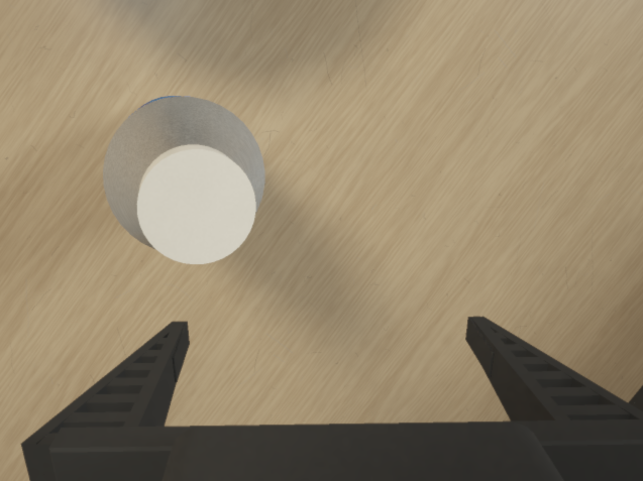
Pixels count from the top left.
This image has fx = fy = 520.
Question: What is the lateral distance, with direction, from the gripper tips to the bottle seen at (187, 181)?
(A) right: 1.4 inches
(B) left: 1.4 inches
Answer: B

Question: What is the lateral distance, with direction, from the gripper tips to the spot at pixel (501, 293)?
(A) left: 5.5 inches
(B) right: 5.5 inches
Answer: B

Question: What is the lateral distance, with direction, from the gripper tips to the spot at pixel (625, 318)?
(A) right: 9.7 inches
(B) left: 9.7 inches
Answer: A

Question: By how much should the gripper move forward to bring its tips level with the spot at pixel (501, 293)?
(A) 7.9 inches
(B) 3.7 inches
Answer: A

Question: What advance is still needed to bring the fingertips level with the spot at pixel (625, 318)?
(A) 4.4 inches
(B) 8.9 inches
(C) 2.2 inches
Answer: B

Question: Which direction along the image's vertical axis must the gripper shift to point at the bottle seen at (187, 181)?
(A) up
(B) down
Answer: A

